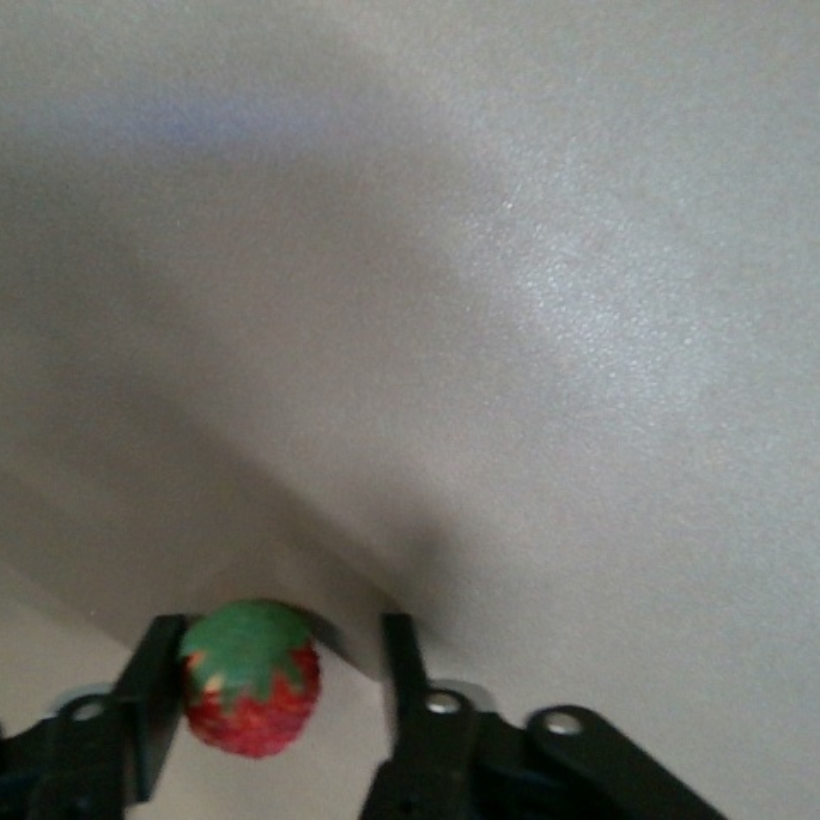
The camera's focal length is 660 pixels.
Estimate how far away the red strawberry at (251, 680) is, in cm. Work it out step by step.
Actual size ≈ 3.3 cm
Opposite edges: (242, 601), (260, 757)
Apparent size = √((260 - 242)² + (757 - 601)²) = 157 px
Depth = focal length · actual size / apparent size = 660 · 3.3 / 157 = 13.9 cm
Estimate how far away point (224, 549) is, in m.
0.148
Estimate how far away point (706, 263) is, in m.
0.122
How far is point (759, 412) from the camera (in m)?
0.129
